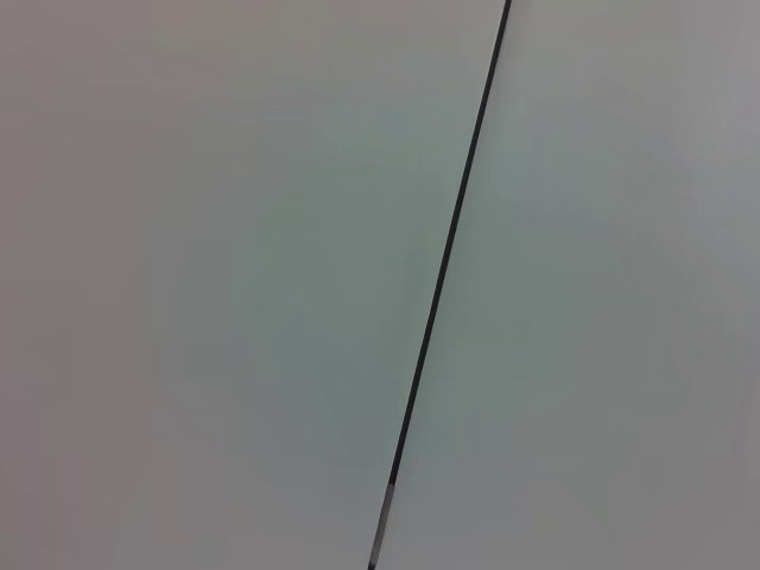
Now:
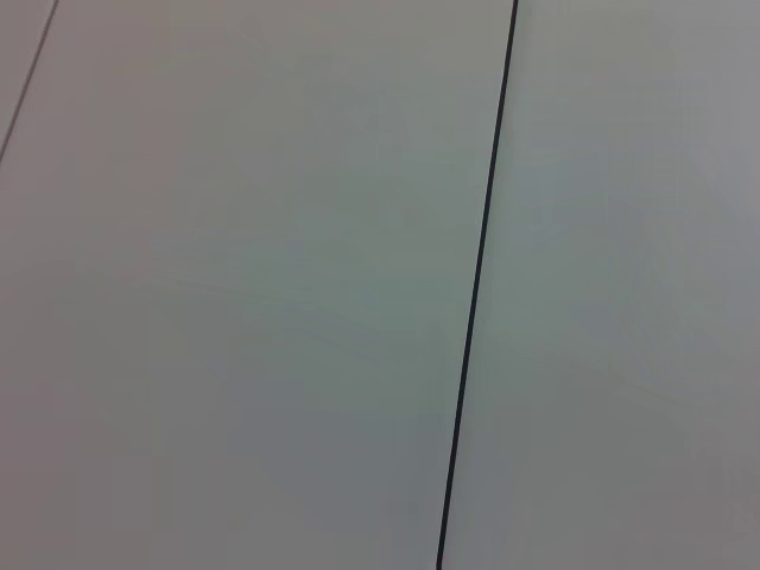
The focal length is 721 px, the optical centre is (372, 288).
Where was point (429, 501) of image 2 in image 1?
[393, 373]
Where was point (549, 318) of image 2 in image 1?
[559, 173]
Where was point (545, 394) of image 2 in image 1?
[544, 262]
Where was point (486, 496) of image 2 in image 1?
[460, 374]
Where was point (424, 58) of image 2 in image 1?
out of view
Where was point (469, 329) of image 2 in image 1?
[461, 177]
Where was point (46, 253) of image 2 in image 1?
out of view
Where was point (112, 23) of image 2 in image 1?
out of view
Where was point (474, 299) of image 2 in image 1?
[471, 142]
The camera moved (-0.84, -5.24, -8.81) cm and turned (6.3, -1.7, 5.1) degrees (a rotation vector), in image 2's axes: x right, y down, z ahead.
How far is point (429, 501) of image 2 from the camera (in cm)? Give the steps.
Match in image 1: (393, 373)
Lens distortion: small
With the camera's turn undone = (393, 373) rotated by (-6.3, 1.7, -5.1) degrees = (426, 452)
Parallax in y = 452 - 501 = -49 px
Pixels from centre = 452 - 288 = 164 px
Depth = (focal length × move down - pixels from centre × move ahead) / parallax = (721 × (-5.24) - 164 × (-8.81)) / (-49) = (-3778.04 - (-1444.84)) / (-49) = -2333.2 / (-49) = 47.6 cm
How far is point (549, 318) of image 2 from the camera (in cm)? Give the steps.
Match in image 1: (559, 173)
Lens distortion: small
With the camera's turn undone = (559, 173) rotated by (-6.3, 1.7, -5.1) degrees = (572, 236)
Parallax in y = 236 - 318 = -82 px
Pixels from centre = 236 - 288 = -52 px
Depth = (focal length × move down - pixels from centre × move ahead) / parallax = (721 × (-5.24) - (-52) × (-8.81)) / (-82) = (-3778.04 - 458.12) / (-82) = -4236.16 / (-82) = 51.7 cm
